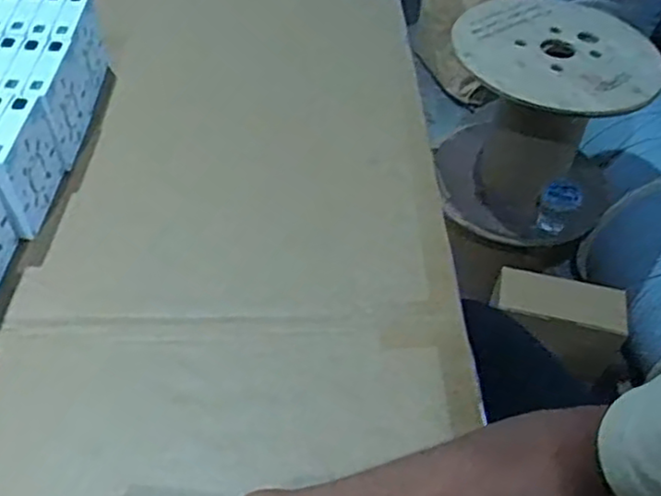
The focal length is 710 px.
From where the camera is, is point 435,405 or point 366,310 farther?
point 366,310

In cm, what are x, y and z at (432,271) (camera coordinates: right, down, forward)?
(8.6, 1.9, 59.4)

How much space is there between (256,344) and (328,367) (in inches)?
2.30

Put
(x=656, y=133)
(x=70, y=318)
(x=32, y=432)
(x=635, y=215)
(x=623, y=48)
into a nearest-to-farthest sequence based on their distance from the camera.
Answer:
(x=32, y=432), (x=70, y=318), (x=623, y=48), (x=635, y=215), (x=656, y=133)

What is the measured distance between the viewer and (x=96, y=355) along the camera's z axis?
20.33 inches

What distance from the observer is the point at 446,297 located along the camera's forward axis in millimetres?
573

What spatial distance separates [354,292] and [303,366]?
0.078 metres

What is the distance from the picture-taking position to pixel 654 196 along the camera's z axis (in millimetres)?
1286

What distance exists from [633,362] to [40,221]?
935 millimetres

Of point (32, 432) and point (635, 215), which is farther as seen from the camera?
point (635, 215)

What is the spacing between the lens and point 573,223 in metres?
1.242

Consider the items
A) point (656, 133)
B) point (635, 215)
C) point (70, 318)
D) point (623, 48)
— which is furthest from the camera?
point (656, 133)

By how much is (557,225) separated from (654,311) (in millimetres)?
213

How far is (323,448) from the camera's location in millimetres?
483

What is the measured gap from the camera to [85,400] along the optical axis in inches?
19.39

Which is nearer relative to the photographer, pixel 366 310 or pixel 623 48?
pixel 366 310

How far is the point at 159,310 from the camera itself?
1.801 ft

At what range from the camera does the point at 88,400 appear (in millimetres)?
493

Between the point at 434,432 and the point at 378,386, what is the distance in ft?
0.172

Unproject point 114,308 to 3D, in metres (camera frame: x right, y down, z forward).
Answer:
(-0.167, 0.047, 0.545)

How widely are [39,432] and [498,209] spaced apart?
3.067 ft

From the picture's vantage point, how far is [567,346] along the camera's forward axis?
1.134 m

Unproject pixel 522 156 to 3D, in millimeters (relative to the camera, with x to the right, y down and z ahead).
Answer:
(384, -183, 1409)
